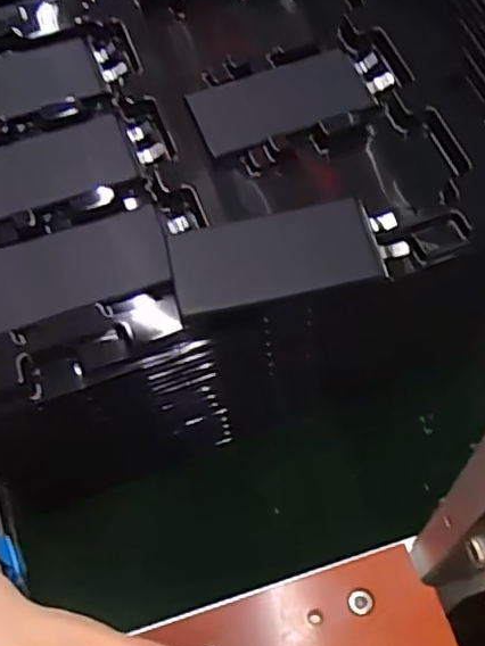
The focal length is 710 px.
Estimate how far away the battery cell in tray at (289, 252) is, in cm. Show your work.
Endpoints: (173, 280), (375, 238)
Real size ≈ 8.6 cm
Size in the image = sqrt((375 - 173)^2 + (280 - 238)^2) = 206 px
Distance from the camera = focal length * real size / size in the image = 710 * 8.6 / 206 = 29.6 cm
